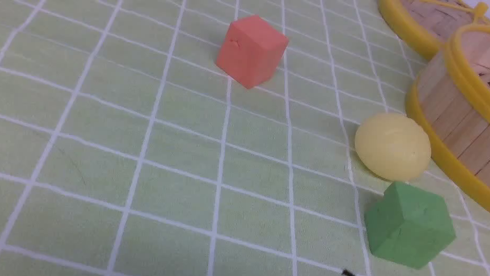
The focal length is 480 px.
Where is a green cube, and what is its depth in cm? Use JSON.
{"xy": [407, 219], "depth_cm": 26.8}
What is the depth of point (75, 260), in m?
0.217
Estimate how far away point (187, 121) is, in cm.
31.0
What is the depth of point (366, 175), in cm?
34.1
